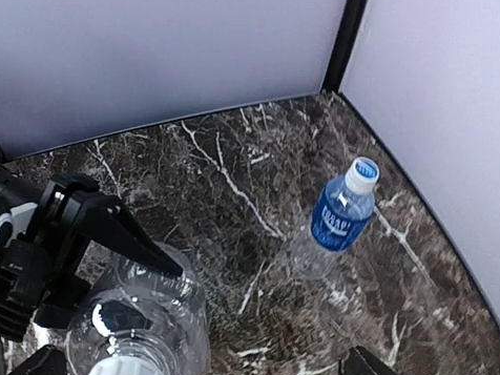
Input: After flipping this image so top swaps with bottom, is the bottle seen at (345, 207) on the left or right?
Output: right
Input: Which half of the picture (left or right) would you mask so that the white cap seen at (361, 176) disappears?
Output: right
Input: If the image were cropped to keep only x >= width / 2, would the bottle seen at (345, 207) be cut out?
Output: no
